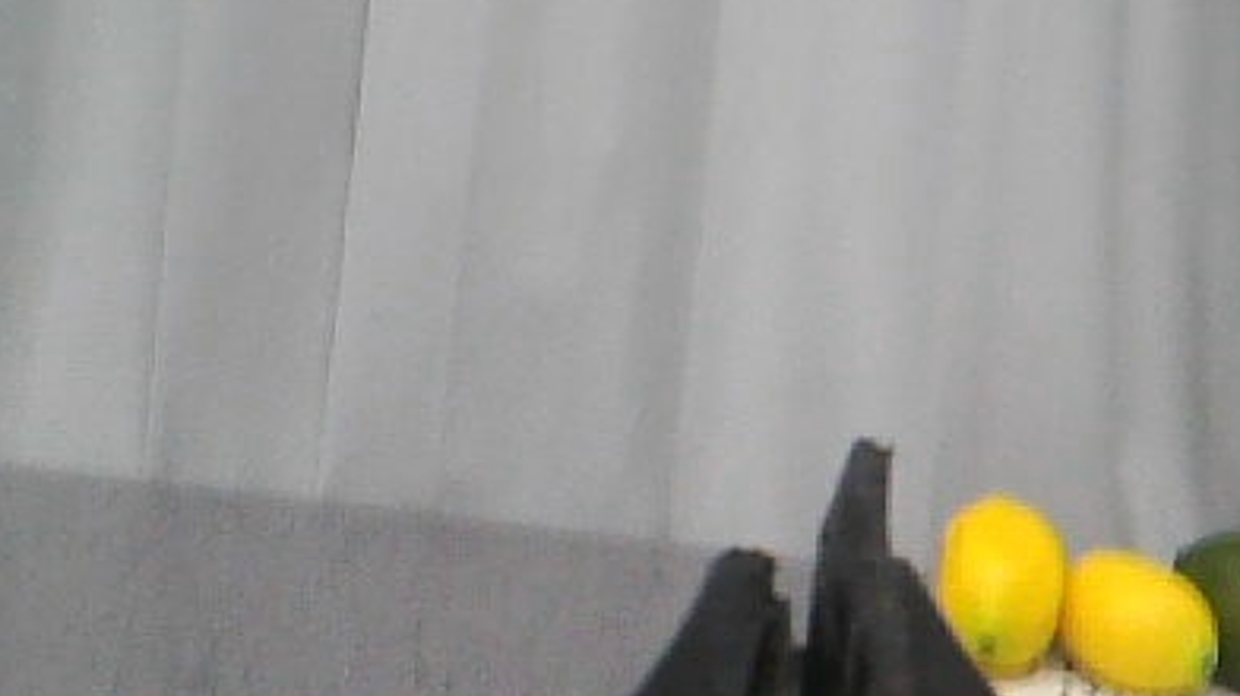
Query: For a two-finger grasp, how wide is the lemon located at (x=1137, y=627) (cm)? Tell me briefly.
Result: That'd be about 6.6 centimeters.
